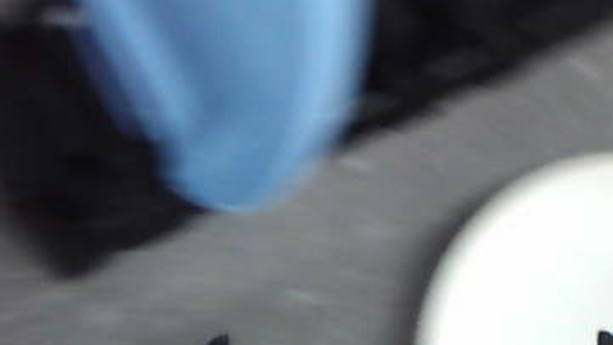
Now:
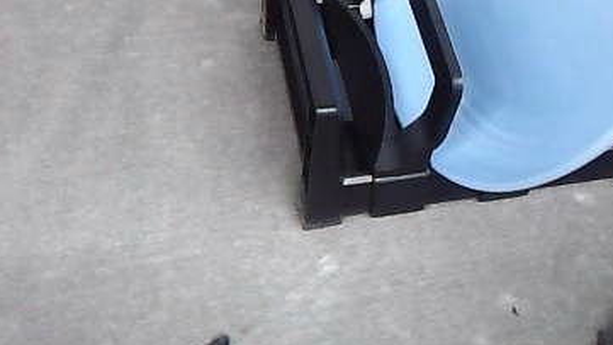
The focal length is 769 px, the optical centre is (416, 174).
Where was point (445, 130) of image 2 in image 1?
[170, 160]
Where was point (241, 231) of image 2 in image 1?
[0, 310]
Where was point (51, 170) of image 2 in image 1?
out of view
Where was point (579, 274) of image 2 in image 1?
[362, 245]
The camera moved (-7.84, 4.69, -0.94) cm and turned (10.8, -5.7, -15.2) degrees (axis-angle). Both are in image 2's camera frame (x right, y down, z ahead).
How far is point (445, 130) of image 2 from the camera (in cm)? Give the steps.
Match in image 1: (170, 160)
Lens distortion: small
Without the rotation = (170, 160) rotated by (-10.8, 5.7, 15.2) degrees = (243, 250)
Disparity in x = 243 - 445 = -202 px
Pixels from centre = 243 - 416 = -173 px
Depth = (focal length * move right - pixels from centre * move ahead) / disparity = (769 * (-7.84) - (-173) * (-0.94)) / (-202) = (-6028.96 - 162.62) / (-202) = -6191.58 / (-202) = 30.7 cm
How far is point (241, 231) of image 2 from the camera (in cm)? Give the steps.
Match in image 1: (0, 310)
Lens distortion: small
Without the rotation = (0, 310) rotated by (-10.8, 5.7, 15.2) degrees = (41, 348)
Disparity in x = 41 - 241 = -200 px
Pixels from centre = 41 - 416 = -375 px
Depth = (focal length * move right - pixels from centre * move ahead) / disparity = (769 * (-7.84) - (-375) * (-0.94)) / (-200) = (-6028.96 - 352.5) / (-200) = -6381.46 / (-200) = 31.9 cm
